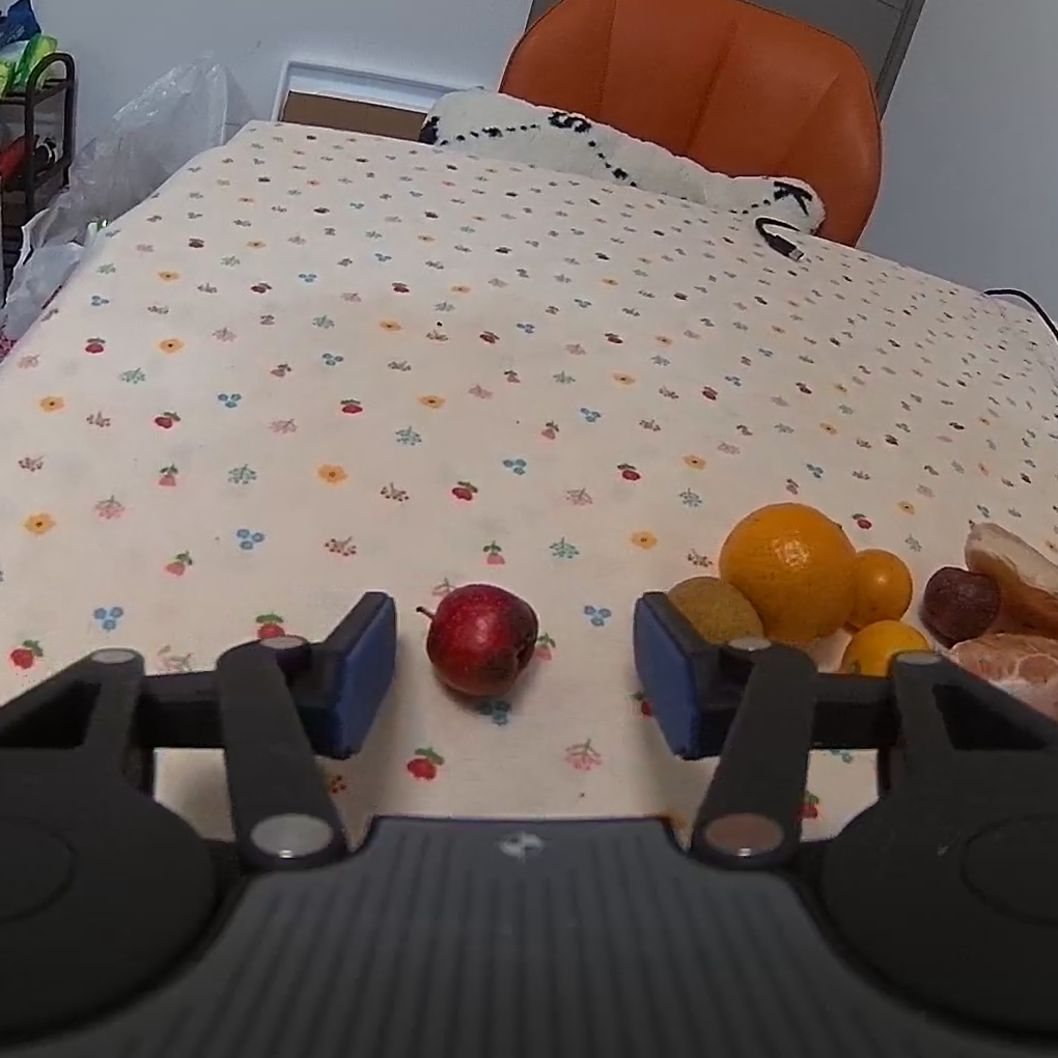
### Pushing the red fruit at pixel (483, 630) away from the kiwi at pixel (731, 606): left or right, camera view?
Left.

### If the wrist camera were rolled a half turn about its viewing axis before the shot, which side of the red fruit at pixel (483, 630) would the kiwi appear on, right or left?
Left.

